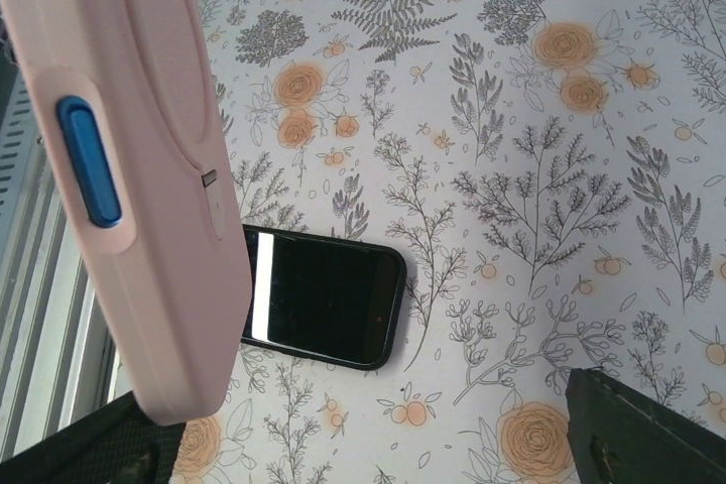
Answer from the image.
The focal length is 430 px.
In normalised coordinates running from -1 at the left edge to +1 at the right edge, is the pink case located at (114, 52)'s horizontal coordinate positive or negative?
Answer:
Negative
After the wrist spins the camera 180 degrees about its viewing axis, where does the pink case located at (114, 52) appear, left or right?
Answer:
Right
